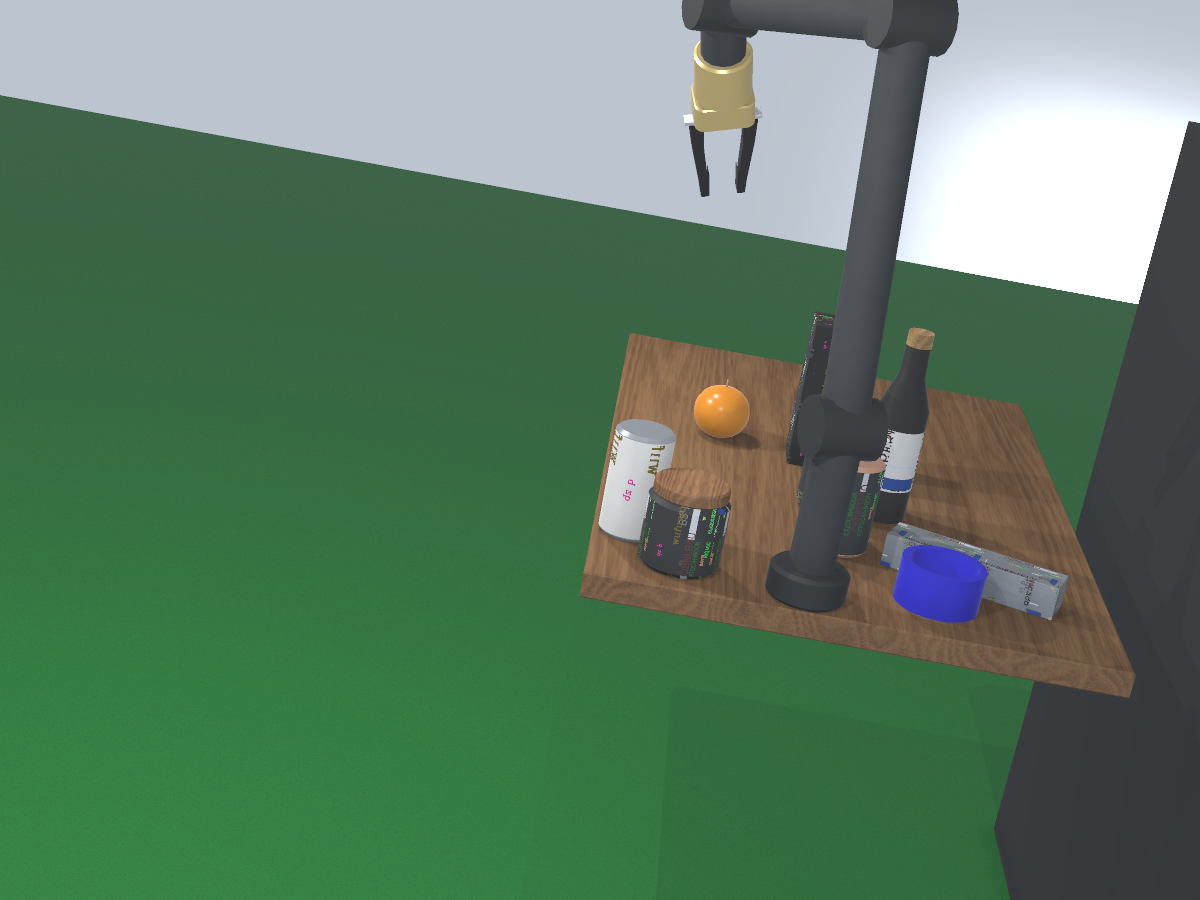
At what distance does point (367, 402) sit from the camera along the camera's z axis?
449.8 cm

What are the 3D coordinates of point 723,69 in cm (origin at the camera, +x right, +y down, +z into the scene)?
(13.6, -41.9, 216.0)

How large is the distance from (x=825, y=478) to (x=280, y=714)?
4.447ft

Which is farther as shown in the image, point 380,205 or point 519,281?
point 380,205

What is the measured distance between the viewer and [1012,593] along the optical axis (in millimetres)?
2148

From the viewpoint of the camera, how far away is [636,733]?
3.230m

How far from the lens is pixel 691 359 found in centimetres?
281.8

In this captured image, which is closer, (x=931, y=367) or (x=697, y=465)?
(x=697, y=465)

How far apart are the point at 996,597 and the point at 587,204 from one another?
4704mm

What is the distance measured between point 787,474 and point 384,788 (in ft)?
2.906

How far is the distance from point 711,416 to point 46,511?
1.658 metres

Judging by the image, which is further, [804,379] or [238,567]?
[238,567]

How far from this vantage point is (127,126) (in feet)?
21.811

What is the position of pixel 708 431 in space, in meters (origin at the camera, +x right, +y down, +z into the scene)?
(0.138, -0.024, 2.499)

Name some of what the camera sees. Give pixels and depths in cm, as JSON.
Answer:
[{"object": "can", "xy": [633, 475], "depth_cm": 211.3}, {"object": "jar", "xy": [685, 523], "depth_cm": 204.5}]

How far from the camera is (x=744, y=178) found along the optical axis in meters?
2.334

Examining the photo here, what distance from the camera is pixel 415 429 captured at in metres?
4.386

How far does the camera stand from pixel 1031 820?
114.24 inches
